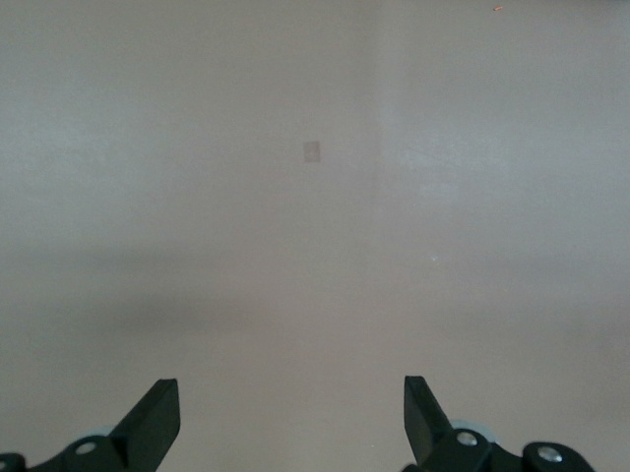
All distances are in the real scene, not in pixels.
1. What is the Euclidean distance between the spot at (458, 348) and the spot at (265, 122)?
About 17.9 inches
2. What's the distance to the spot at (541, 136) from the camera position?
About 22.4 inches
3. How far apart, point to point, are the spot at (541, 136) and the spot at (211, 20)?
About 20.0 inches
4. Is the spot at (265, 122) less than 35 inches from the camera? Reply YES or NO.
YES
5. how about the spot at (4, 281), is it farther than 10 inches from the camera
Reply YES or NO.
YES
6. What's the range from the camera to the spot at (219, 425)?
About 23.3 inches
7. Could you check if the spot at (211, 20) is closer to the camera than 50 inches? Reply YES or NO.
YES
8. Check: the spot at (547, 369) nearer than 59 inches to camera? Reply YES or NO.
YES
